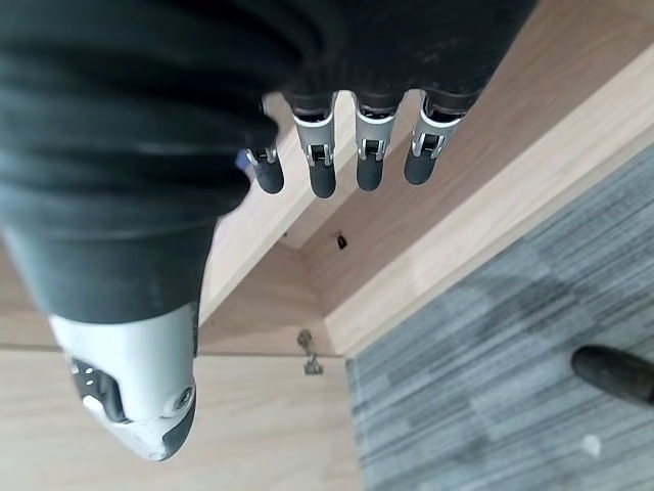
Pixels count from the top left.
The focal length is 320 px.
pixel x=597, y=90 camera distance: 505mm
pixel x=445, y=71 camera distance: 76mm
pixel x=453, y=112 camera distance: 117mm
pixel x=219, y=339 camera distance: 535mm
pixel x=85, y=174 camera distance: 41mm
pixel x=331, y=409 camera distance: 663mm
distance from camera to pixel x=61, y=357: 378mm
